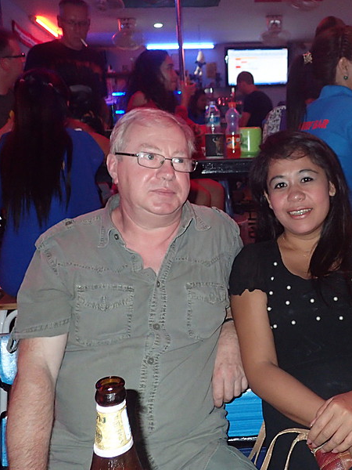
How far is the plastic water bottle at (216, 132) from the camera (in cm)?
220.0
